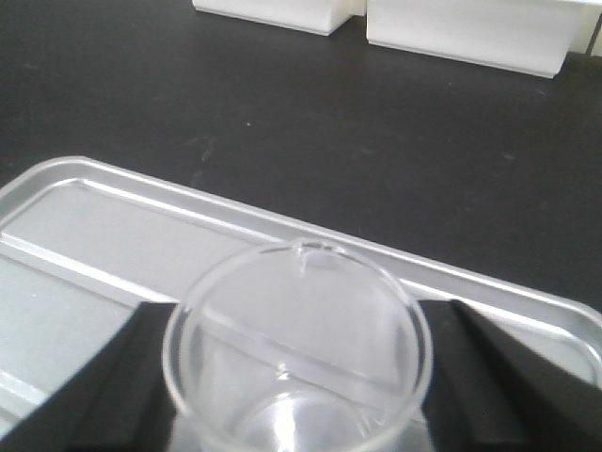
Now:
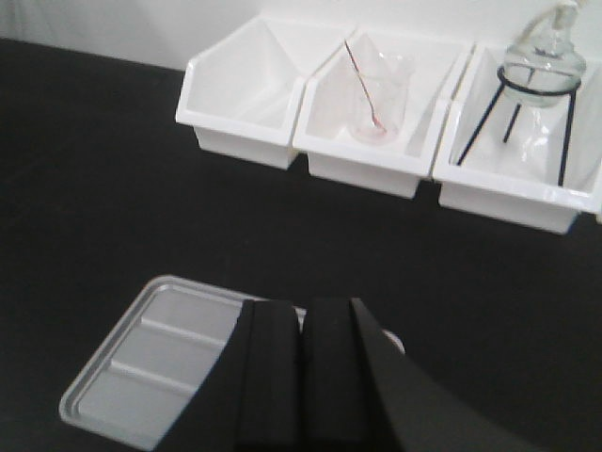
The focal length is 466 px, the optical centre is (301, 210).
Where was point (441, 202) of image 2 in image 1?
out of view
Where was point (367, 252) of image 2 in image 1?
[483, 151]
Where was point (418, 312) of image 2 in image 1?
out of view
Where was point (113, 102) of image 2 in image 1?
out of view
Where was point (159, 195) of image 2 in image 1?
[112, 57]
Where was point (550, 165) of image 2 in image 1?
out of view
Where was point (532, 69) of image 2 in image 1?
out of view
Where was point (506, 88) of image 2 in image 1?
out of view
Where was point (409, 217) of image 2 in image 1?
[557, 103]
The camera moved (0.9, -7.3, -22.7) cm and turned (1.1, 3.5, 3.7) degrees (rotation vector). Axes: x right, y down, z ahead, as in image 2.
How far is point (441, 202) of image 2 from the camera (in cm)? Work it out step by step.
In image 1: out of view, so can't triangulate
Depth ≈ 52.2 cm
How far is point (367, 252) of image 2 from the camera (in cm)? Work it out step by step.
In image 1: (483, 151)
Lens distortion: small
Corrected for the turn = (483, 151) rotated by (-1.1, -3.5, -3.7) degrees = (447, 151)
Parallax in y = 151 - 252 = -101 px
Pixels from centre = 151 - 210 = -59 px
Depth = (focal length × move down - pixels from centre × move ahead) / parallax = (466 × (-7.3) - (-59) × (-22.7)) / (-101) = (-3401.8 - 1339.3) / (-101) = -4741.1 / (-101) = 46.9 cm
